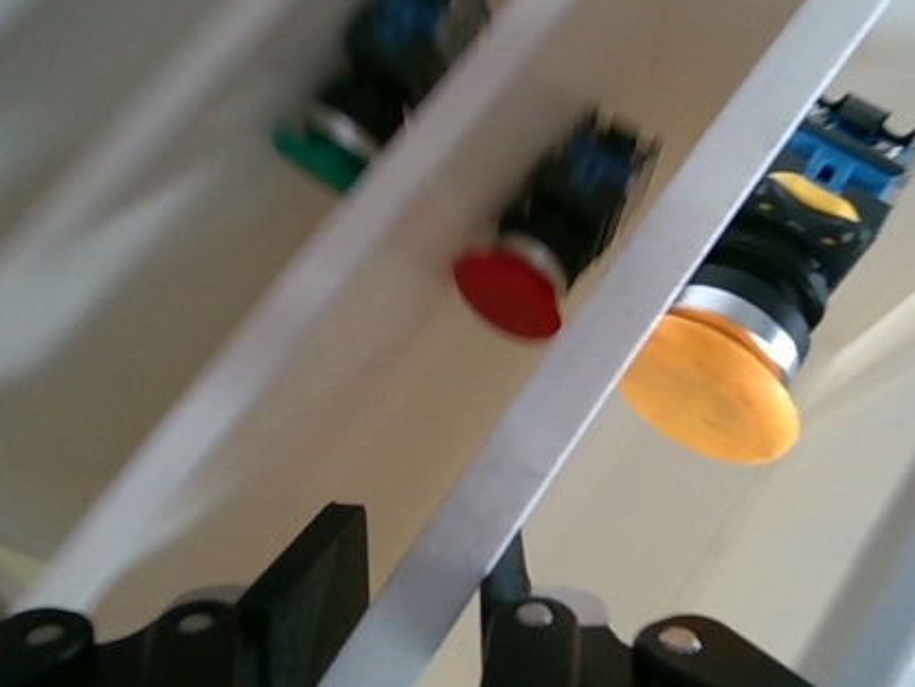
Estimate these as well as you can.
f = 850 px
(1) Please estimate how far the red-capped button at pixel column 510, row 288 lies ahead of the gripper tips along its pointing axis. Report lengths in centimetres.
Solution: 7.8 centimetres
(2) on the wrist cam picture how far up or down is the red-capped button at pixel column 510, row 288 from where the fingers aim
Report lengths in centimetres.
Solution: 3.8 centimetres up
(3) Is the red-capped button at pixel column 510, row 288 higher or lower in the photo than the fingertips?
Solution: higher
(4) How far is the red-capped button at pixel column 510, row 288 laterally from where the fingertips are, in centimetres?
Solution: 2.2 centimetres right
